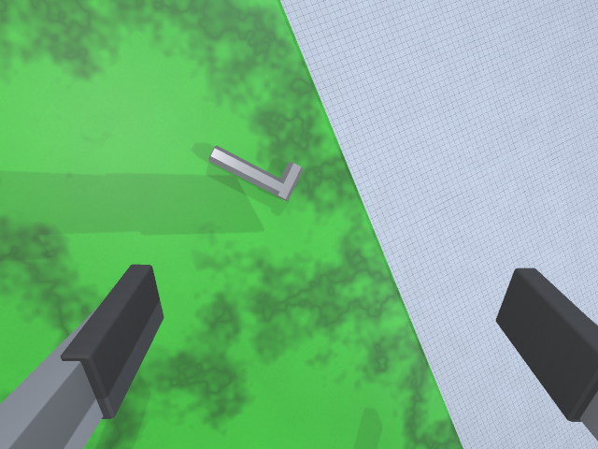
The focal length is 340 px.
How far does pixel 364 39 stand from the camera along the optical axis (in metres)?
1.107

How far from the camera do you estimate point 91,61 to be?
11.7 cm

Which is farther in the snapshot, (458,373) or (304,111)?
(458,373)

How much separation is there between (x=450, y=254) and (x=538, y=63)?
0.789 m

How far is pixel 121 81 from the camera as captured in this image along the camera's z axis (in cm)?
11.9

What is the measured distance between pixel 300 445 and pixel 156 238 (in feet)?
0.342

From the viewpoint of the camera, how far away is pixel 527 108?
49.30 inches

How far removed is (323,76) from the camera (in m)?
1.085

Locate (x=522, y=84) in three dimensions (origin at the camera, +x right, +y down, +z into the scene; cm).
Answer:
(82.7, -51.6, 124.2)

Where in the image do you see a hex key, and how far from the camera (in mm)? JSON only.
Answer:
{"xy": [257, 173], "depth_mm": 126}

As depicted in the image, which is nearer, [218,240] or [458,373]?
[218,240]

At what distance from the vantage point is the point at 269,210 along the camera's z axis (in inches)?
5.24

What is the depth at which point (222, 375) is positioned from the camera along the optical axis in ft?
0.436

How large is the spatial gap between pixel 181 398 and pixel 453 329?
4.292 ft

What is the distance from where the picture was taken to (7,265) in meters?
0.115

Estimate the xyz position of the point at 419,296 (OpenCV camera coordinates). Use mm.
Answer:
(429, 255, 1202)

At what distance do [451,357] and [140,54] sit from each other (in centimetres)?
139.9

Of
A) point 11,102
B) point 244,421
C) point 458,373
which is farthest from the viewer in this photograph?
point 458,373
